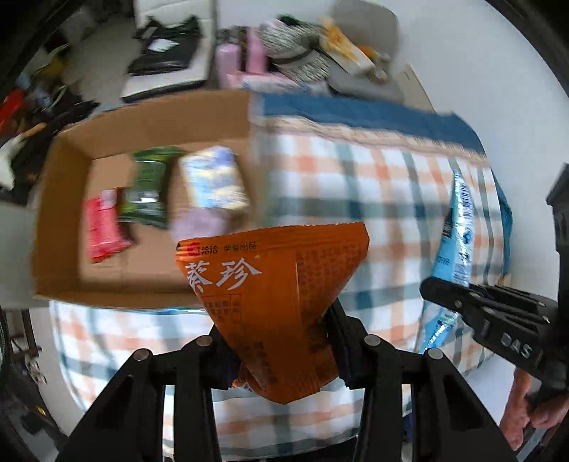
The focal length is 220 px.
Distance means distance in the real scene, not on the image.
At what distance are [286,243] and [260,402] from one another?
30.7cm

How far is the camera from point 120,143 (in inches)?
9.89

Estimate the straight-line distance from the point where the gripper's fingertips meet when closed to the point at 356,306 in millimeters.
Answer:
215

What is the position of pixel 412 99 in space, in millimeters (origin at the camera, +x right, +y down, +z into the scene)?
(605, -685, 756)

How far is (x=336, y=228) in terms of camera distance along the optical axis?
0.288 feet

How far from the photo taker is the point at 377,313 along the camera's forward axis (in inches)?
12.29

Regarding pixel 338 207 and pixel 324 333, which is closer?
pixel 324 333

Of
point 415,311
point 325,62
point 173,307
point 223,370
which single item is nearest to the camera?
point 223,370

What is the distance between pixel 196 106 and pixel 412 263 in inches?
16.28

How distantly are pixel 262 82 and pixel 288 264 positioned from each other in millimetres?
995

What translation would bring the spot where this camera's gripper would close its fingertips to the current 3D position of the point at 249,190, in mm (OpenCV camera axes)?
(-51, -105, 160)

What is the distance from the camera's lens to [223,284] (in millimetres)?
79

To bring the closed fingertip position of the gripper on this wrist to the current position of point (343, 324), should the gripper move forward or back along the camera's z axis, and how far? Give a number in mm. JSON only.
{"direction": "back", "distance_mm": 39}

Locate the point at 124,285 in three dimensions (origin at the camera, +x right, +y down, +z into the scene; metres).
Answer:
(-0.240, 0.065, 0.253)

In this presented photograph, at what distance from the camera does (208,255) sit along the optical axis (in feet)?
0.27

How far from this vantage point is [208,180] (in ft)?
0.82

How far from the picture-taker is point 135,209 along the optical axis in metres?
0.24

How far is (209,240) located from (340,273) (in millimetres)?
54

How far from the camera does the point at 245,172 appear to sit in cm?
30.9

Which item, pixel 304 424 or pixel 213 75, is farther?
pixel 213 75

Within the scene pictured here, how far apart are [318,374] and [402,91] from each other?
4.053ft

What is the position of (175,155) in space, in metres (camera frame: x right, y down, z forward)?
(-0.163, -0.127, 0.272)

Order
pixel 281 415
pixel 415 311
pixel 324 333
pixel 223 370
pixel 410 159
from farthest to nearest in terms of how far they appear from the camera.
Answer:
pixel 410 159 > pixel 415 311 > pixel 281 415 > pixel 324 333 > pixel 223 370

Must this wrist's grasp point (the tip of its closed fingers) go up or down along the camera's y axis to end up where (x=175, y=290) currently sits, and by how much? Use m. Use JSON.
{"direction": "down", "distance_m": 0.033}

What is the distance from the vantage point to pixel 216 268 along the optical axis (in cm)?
8.0

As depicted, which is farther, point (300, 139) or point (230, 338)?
point (300, 139)

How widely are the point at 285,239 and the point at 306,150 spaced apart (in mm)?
293
